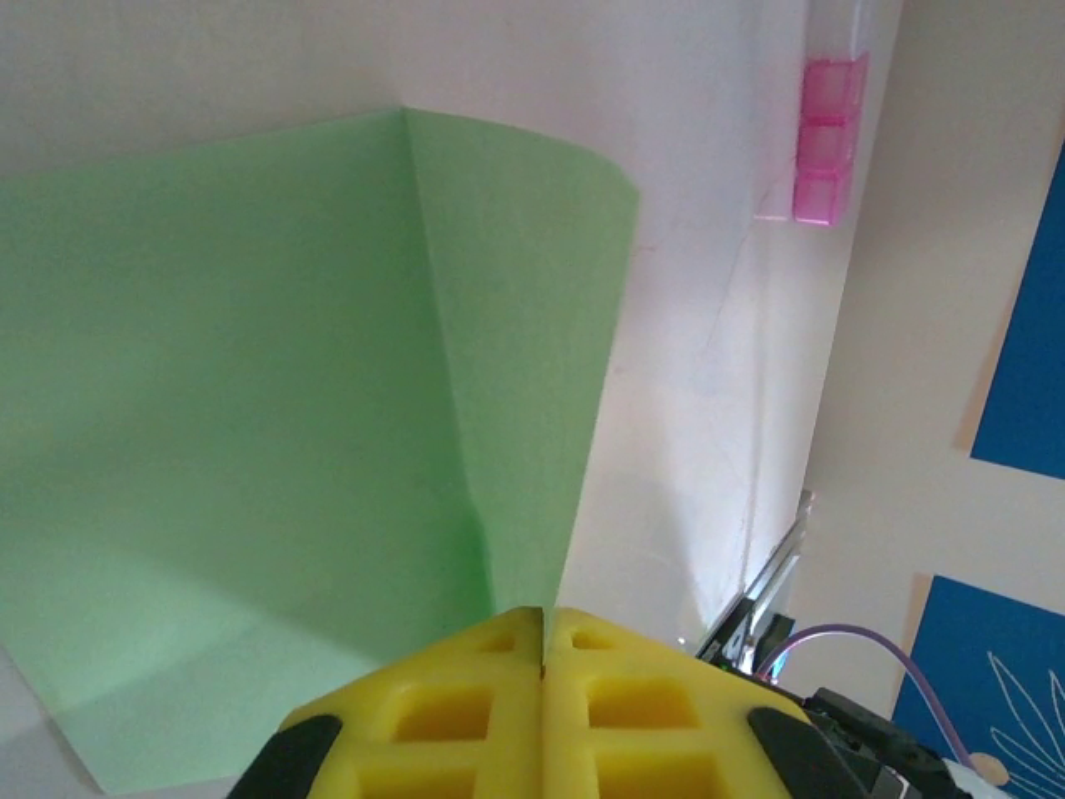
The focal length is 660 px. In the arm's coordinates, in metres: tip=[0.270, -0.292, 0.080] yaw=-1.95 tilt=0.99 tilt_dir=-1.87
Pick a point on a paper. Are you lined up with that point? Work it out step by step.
Paper: pixel (242, 520)
Going straight down, the gripper lands at: (269, 515)
Error right in the picture ≈ -0.005 m
Error up in the picture ≈ 0.002 m
Picture right, in the arm's axes = (cos(yaw), sin(yaw)) = (cos(-1.95), sin(-1.95)) = (-0.370, -0.929)
Picture up, in the arm's axes = (-sin(yaw), cos(yaw)) = (0.929, -0.370)
Move = error right * picture right + error up * picture up = -0.005 * (-0.370, -0.929) + 0.002 * (0.929, -0.370) = (0.004, 0.004) m
Goal = tip + move = (0.270, -0.292) + (0.004, 0.004) = (0.274, -0.288) m
Distance to move = sqrt(0.004^2 + 0.004^2) = 0.006 m
Lined up (within 0.02 m)? 0.006 < 0.02, so yes
